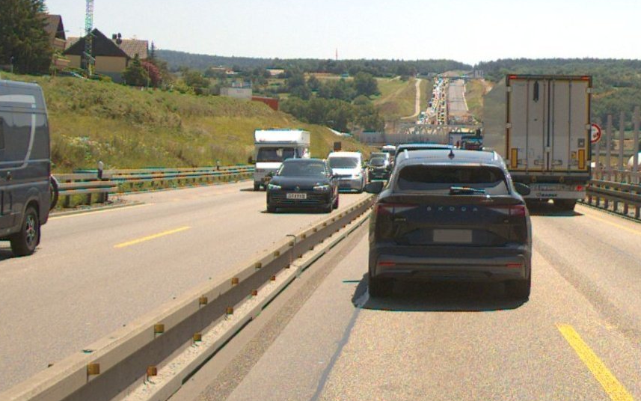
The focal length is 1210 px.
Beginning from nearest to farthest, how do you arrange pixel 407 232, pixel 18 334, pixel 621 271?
pixel 18 334 → pixel 407 232 → pixel 621 271

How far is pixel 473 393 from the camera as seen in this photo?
8.05m

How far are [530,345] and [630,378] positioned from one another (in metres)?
1.55

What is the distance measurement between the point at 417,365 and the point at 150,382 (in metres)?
2.33

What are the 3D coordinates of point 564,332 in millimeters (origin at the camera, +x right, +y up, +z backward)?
(2208, -1152, -10853)

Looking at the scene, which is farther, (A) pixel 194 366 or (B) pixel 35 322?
(B) pixel 35 322

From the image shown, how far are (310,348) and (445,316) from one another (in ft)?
7.64

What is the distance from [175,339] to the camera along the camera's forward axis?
8.38 meters

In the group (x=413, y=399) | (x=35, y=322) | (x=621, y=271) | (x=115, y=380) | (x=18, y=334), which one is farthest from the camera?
(x=621, y=271)

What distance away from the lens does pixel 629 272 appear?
54.6 feet

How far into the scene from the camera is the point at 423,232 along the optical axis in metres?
12.5

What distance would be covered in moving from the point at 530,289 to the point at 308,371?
4.66 meters

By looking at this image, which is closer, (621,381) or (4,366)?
(621,381)

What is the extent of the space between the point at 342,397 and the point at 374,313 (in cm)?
439

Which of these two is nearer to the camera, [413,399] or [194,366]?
[413,399]

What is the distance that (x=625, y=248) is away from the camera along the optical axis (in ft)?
68.9

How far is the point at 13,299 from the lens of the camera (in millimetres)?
13232

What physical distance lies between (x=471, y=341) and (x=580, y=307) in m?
2.76

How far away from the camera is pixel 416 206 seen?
1250 centimetres

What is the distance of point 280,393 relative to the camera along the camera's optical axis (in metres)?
8.09

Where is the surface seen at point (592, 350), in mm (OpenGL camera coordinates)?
(2225, -1178, -9793)

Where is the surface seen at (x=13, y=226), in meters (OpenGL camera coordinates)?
(-4.34, -0.34, -17.88)

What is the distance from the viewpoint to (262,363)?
9225 mm
